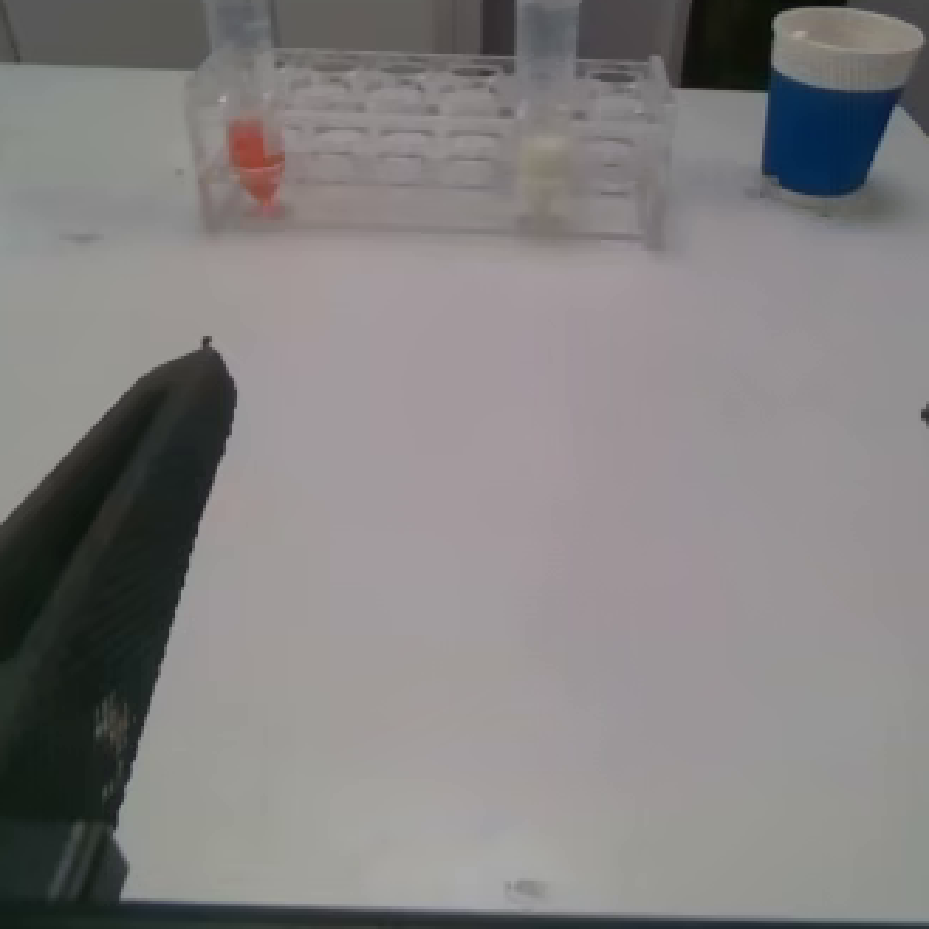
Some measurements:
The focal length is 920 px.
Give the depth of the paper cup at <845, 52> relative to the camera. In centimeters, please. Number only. 45.6
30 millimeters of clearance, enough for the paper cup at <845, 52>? No
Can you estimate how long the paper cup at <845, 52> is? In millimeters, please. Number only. 103
